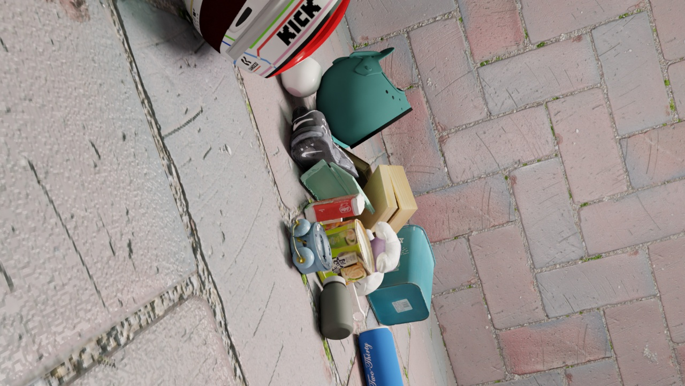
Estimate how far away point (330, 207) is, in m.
0.989
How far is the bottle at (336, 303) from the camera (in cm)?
90.1
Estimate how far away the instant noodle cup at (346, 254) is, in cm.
100.5
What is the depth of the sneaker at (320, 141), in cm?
111.1
